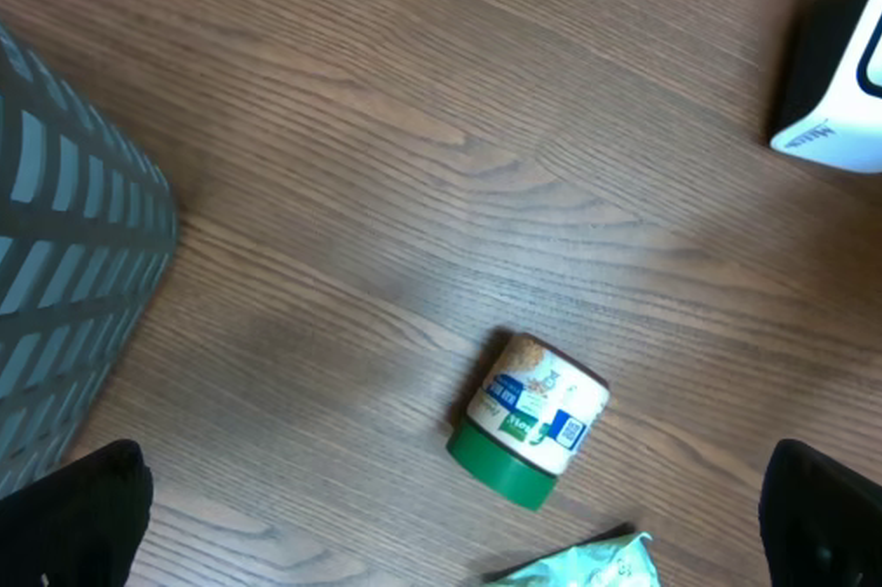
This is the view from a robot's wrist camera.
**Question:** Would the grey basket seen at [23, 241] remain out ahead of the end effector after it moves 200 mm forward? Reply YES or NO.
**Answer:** NO.

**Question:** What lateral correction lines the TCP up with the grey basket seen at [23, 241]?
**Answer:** Left 114 mm.

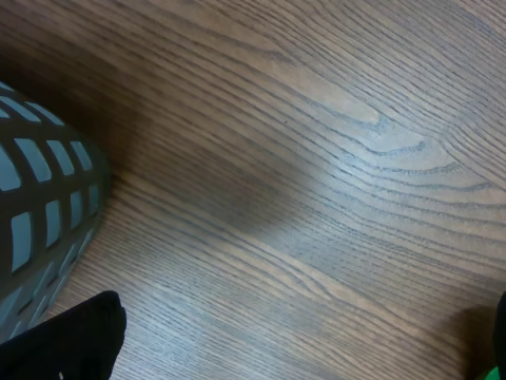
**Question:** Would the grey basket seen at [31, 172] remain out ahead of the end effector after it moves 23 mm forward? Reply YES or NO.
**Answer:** YES.

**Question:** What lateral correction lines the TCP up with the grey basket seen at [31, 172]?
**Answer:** Left 100 mm.

